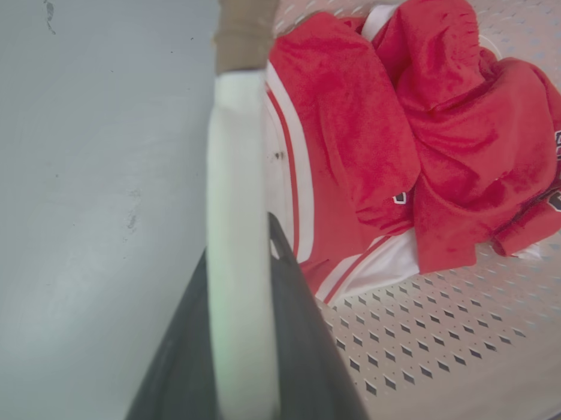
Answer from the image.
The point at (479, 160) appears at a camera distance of 7.6 in.
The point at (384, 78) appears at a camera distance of 7.1 in.
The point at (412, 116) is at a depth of 7.5 in.
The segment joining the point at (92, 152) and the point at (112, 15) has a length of 3.7 in.
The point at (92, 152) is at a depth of 7.7 in.
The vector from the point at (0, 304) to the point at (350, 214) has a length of 10.4 in.
